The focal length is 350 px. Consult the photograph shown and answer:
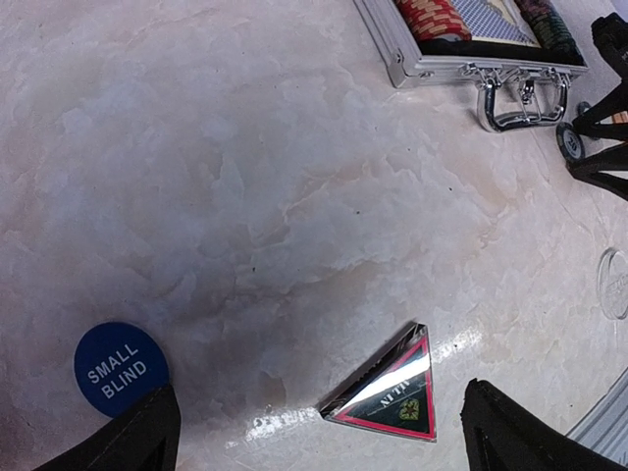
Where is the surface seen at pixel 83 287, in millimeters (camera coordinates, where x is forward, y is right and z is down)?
(140, -111, 25)

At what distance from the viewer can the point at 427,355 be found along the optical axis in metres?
0.165

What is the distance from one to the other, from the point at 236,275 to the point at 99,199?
0.079 meters

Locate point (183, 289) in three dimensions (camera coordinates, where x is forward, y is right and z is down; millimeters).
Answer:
(152, -61, 25)

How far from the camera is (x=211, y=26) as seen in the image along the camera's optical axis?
0.174 m

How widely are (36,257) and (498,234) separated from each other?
0.865 ft

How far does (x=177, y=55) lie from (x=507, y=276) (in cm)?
23.8

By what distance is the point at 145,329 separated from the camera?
145mm

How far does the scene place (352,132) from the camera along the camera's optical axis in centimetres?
18.3

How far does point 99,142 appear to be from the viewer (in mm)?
151

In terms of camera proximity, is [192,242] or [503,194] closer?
[192,242]

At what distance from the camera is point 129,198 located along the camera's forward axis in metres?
0.151

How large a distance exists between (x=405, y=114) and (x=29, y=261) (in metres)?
0.224

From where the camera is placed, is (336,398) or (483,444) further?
(336,398)

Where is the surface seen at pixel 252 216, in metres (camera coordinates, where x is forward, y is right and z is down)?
(0.165, -0.030, -0.009)

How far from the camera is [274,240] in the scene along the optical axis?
0.543 ft

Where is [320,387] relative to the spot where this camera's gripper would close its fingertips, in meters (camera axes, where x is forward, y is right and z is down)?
(0.066, 0.001, 0.024)

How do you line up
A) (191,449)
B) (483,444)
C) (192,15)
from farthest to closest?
(192,15)
(191,449)
(483,444)

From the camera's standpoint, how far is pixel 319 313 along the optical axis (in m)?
0.165

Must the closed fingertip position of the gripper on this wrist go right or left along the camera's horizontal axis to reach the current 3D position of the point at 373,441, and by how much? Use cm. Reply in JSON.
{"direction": "right", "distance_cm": 3.0}

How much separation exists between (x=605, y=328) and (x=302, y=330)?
264 mm

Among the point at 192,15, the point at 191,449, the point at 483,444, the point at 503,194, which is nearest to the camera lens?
the point at 483,444

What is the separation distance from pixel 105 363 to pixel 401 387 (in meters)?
0.144

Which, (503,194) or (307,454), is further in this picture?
(503,194)

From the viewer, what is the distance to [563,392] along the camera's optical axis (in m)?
0.197

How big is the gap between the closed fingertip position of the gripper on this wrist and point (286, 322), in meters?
0.069

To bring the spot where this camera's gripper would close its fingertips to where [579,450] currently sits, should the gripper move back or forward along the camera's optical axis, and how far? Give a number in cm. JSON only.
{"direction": "back", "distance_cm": 4.6}
